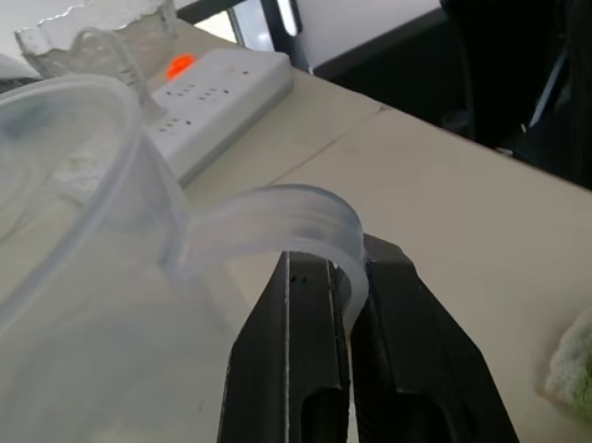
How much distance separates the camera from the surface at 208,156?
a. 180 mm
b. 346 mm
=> b. 346 mm
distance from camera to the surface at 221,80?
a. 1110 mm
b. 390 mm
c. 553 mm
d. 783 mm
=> b. 390 mm
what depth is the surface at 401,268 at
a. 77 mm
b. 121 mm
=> a. 77 mm
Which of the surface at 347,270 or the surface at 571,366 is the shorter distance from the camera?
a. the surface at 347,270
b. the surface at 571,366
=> a. the surface at 347,270
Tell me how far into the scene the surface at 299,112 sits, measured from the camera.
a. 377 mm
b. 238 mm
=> a. 377 mm
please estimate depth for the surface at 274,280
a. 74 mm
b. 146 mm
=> a. 74 mm
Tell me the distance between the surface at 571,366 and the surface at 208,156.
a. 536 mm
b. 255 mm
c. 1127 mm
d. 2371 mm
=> b. 255 mm
